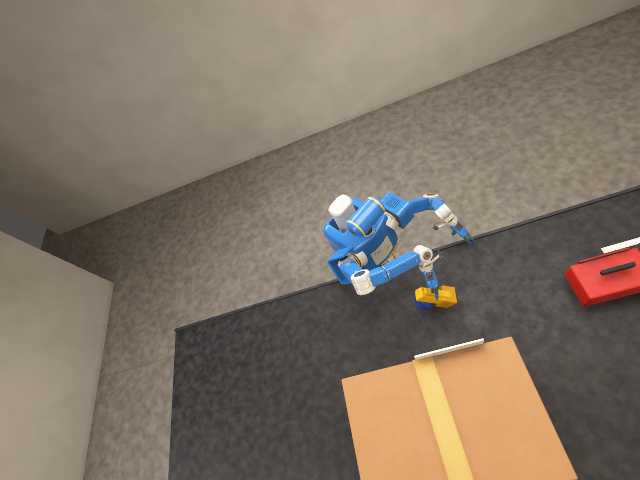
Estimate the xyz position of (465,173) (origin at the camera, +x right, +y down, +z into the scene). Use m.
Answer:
(1.335, -0.610, 3.273)

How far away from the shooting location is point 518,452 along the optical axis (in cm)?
134.4

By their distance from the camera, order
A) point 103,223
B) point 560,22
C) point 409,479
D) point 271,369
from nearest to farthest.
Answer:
1. point 409,479
2. point 271,369
3. point 560,22
4. point 103,223

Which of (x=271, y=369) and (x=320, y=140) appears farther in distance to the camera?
(x=320, y=140)

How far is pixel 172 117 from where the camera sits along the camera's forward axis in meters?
3.69

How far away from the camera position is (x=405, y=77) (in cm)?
376.1

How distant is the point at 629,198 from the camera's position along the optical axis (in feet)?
6.22

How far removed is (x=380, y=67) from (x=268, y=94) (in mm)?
1171

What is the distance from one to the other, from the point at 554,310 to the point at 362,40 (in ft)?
9.31

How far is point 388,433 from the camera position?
1.51 metres

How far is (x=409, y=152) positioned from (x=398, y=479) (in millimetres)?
2907

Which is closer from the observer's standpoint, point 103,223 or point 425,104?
point 425,104

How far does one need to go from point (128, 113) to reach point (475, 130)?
3.43 meters

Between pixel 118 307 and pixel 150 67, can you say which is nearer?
pixel 150 67

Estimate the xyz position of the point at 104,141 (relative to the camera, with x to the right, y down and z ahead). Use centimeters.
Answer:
(-229.2, -104.8, 379.3)

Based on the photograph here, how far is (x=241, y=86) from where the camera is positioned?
3534mm

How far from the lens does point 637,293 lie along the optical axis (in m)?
1.69

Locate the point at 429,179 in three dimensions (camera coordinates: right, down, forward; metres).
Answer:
(1.035, -0.572, 3.370)

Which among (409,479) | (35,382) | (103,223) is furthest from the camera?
(103,223)

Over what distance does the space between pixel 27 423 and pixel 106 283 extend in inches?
60.03

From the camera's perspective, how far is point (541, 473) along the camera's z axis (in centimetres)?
129.5

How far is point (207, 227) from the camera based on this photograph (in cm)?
403.4

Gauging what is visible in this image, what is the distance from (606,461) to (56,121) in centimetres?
476.2
